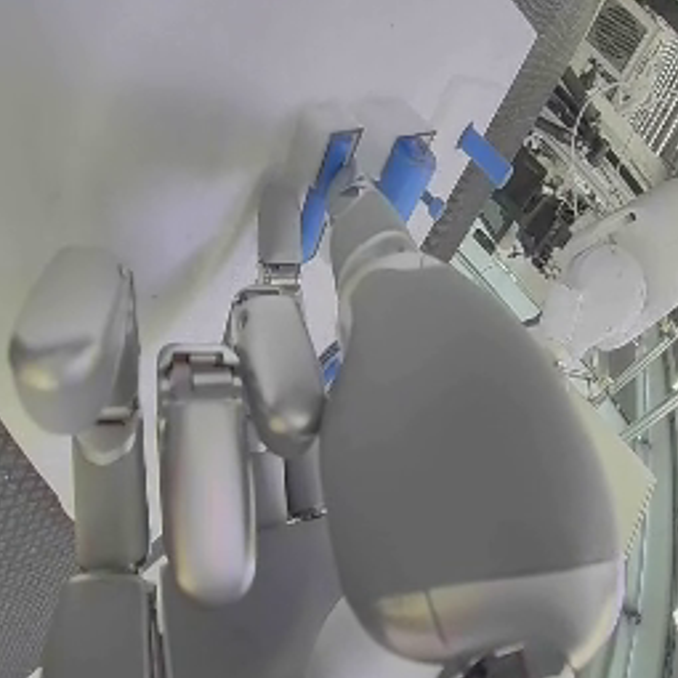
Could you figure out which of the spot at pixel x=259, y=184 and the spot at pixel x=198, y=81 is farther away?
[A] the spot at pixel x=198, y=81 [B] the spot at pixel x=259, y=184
[B] the spot at pixel x=259, y=184
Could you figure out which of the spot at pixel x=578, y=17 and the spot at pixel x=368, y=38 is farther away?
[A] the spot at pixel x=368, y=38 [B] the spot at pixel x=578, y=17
[B] the spot at pixel x=578, y=17
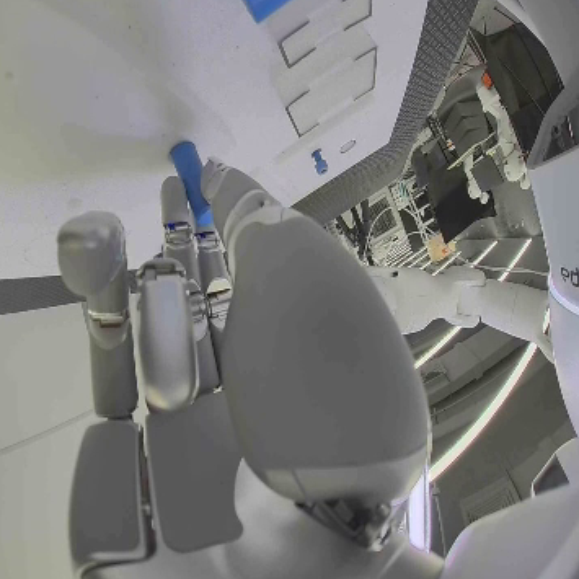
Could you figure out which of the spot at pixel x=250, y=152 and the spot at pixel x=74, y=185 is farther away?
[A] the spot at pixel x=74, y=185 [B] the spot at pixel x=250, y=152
[B] the spot at pixel x=250, y=152
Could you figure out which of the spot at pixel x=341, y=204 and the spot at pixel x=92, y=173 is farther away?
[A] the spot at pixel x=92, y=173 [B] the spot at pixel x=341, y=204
[B] the spot at pixel x=341, y=204
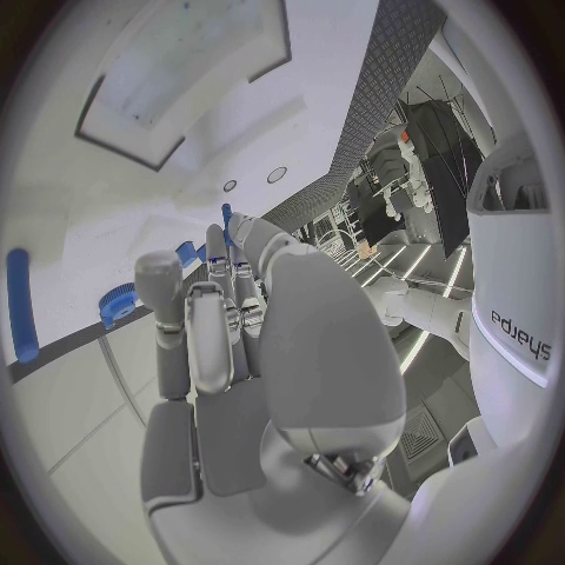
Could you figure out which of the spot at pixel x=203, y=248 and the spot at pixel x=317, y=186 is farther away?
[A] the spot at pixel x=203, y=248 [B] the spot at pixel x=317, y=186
[B] the spot at pixel x=317, y=186
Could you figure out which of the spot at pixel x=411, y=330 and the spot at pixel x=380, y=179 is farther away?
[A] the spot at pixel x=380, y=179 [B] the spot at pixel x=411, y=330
[B] the spot at pixel x=411, y=330
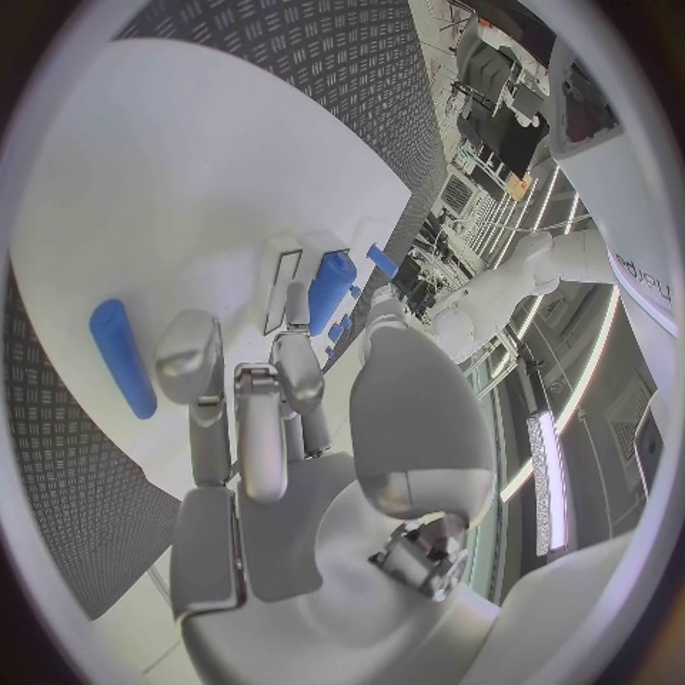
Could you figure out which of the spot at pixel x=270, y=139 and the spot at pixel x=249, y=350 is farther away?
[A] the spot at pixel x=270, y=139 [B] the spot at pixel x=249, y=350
[B] the spot at pixel x=249, y=350
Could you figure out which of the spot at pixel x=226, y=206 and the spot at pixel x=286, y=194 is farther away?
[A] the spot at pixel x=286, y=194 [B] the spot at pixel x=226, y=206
[A] the spot at pixel x=286, y=194
